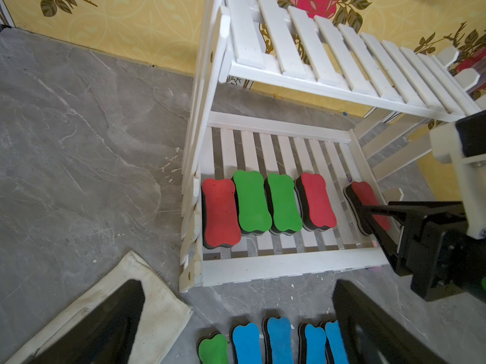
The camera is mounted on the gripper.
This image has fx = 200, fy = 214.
I need the distance between the fingertips and the red eraser at [222, 233]. A rough figure will do.

I estimate 108 millimetres.

I need the distance between the fingertips and the green end eraser at [255, 219]. A rough figure will do.

I estimate 127 millimetres.

